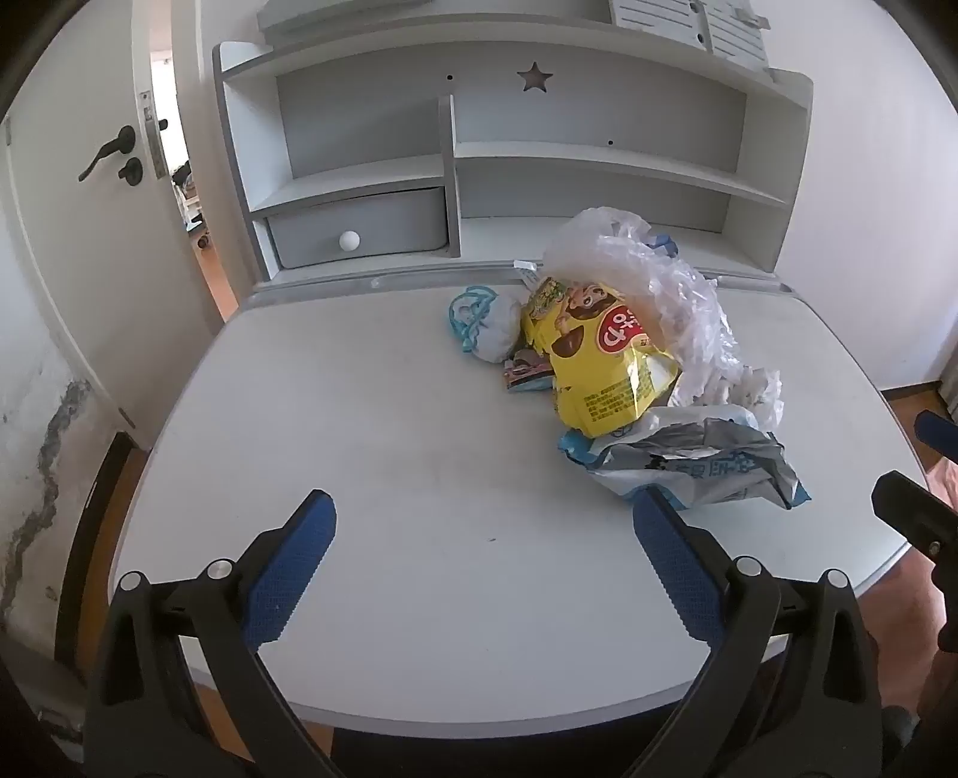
1. Looking at this photo, what's the depth of the trash @ (484, 317)?
10.8 inches
2. The trash @ (484, 317) — how wide is it in reality?
2.0 inches
